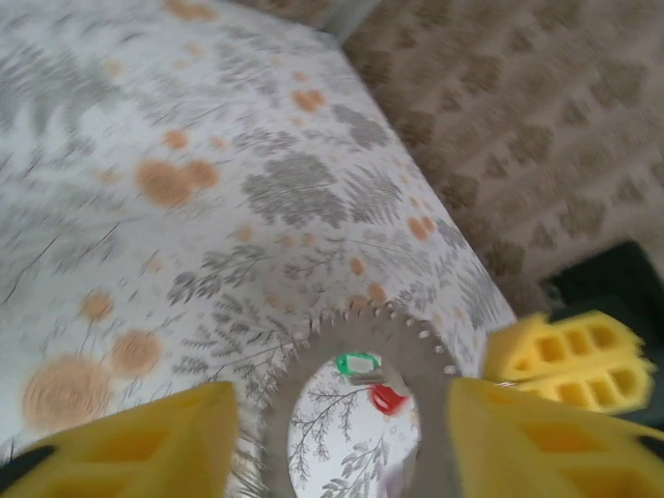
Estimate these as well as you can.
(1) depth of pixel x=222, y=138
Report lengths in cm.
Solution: 40.6 centimeters
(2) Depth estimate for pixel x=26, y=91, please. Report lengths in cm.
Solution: 28.9 centimeters
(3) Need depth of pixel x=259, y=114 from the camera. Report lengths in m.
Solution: 0.469 meters
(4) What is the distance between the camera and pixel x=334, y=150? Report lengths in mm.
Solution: 543 millimeters
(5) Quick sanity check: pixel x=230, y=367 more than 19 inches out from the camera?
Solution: no
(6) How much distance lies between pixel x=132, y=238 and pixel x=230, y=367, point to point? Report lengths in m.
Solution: 0.117 meters
